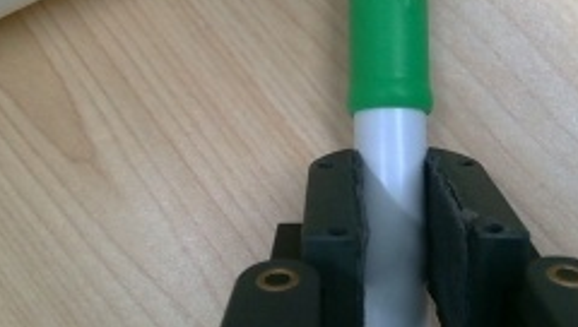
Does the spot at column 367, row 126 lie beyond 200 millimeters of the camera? No.
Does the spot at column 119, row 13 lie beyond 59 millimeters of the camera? Yes.
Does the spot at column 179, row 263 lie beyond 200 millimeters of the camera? No.
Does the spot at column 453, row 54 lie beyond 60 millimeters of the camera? Yes.
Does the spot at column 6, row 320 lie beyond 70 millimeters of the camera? Yes.
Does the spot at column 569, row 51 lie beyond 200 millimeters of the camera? No.
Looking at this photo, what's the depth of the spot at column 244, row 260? Around 112 millimeters.
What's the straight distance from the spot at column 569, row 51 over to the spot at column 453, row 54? About 25 millimeters apart.
